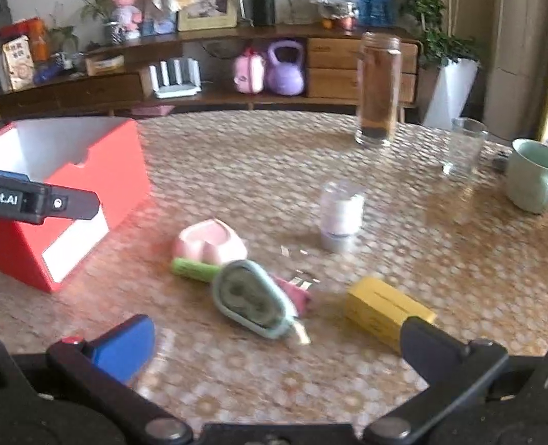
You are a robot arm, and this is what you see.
Operator: checking depth order, the point at (x=292, y=281) or the point at (x=544, y=117) nearer the camera? Answer in a sentence.
Robot: I'd say the point at (x=292, y=281).
Operator: Camera-to-point at (x=356, y=321) range (cm)? No need to be exact. Tell me briefly.
Robot: Maybe 31 centimetres.
Operator: Guess how far the point at (x=167, y=297) is from the lens. In cm, please. No need to be exact. Tell me briefly.
Robot: About 34 centimetres from the camera.
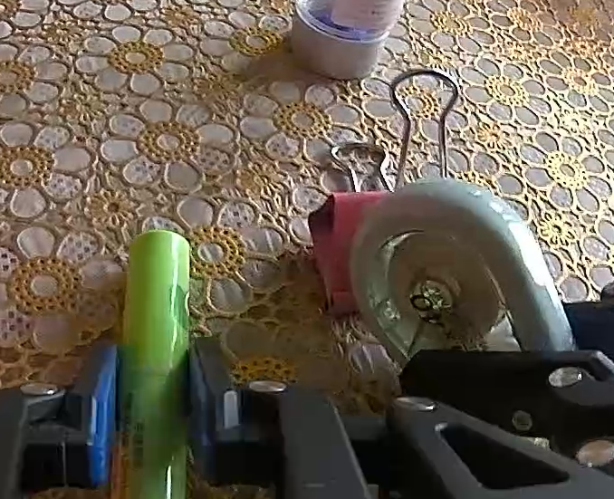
Operator: checking depth order, the point at (x=163, y=295) or the point at (x=352, y=450) nearer the camera? Answer in a sentence.
Robot: I'd say the point at (x=352, y=450).
Operator: Camera-to-point at (x=383, y=102) range (cm)? No need to be exact. Tell me briefly.
Robot: Maybe 25 centimetres.
Operator: Guess how far the point at (x=319, y=100) is from the lens. In cm, please. No need to be exact. Tell me briefly.
Robot: About 24 centimetres from the camera.
